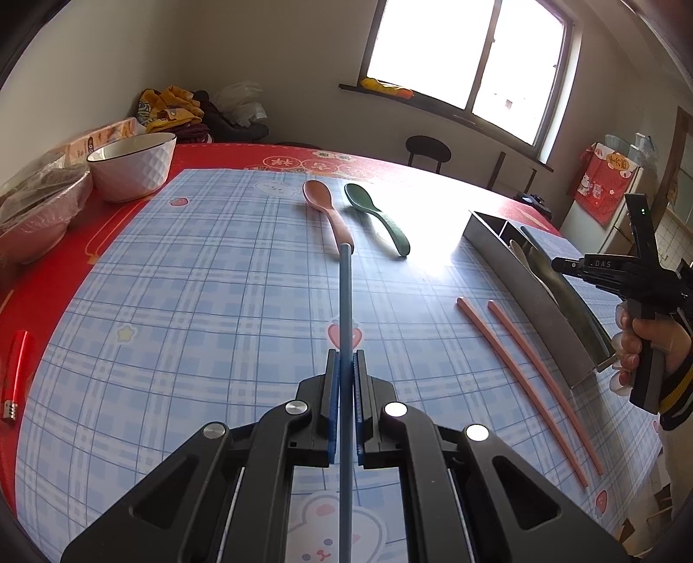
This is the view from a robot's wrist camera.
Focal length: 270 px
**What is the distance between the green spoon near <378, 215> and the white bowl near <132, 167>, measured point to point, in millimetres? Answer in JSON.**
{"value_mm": 321}

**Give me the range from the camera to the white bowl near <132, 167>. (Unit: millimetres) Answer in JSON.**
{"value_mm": 229}

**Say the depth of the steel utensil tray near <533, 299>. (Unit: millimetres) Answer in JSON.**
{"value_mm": 240}

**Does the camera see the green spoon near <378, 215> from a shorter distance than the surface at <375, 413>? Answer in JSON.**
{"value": false}

